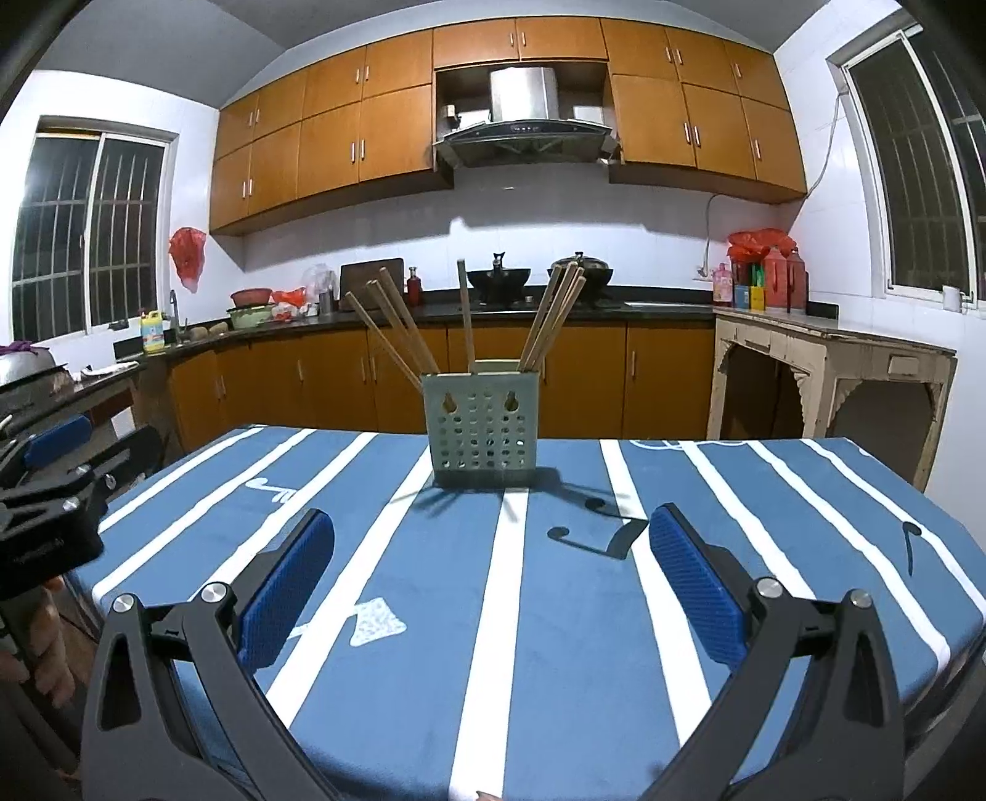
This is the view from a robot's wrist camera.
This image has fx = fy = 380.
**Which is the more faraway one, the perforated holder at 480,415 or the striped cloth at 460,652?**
The perforated holder is further away.

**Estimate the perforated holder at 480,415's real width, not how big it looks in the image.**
My estimate is 130 millimeters.

